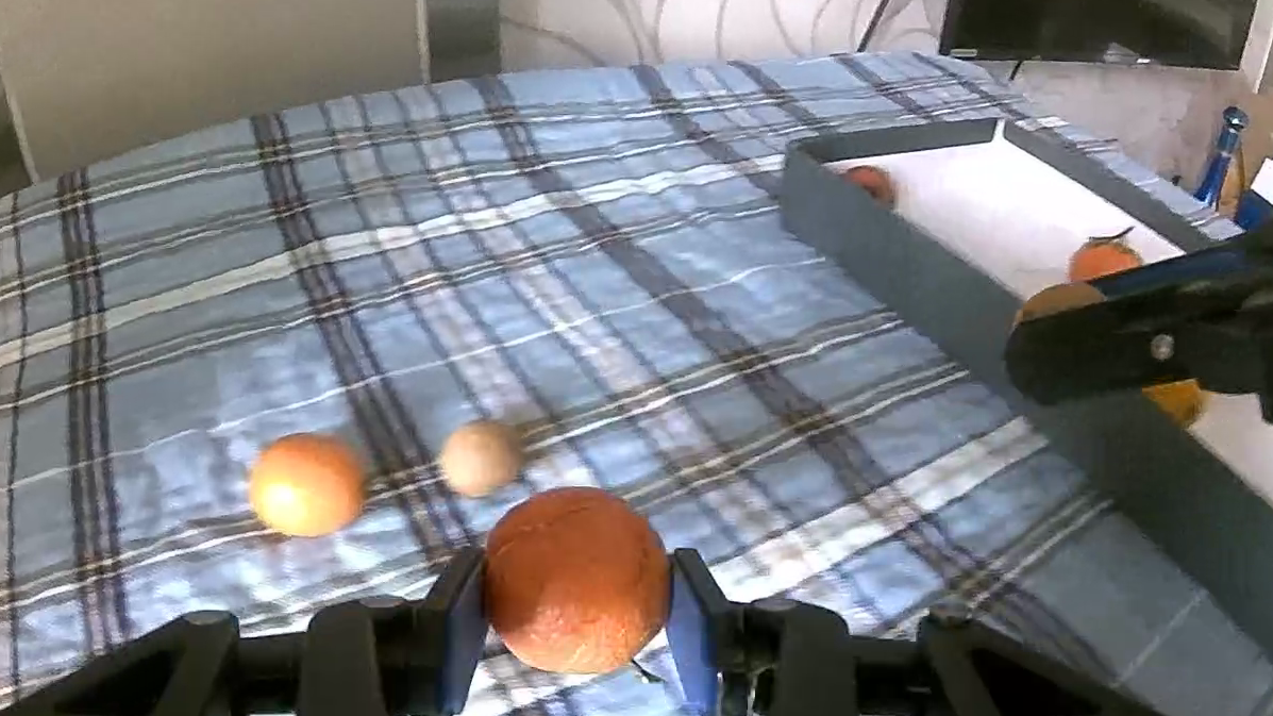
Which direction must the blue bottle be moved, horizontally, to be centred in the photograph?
Left
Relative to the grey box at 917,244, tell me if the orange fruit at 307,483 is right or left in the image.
Left
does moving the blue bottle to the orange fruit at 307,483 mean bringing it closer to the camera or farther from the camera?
Closer
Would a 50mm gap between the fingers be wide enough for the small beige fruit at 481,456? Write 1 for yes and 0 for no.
1
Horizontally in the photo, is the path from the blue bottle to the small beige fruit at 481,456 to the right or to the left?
Left
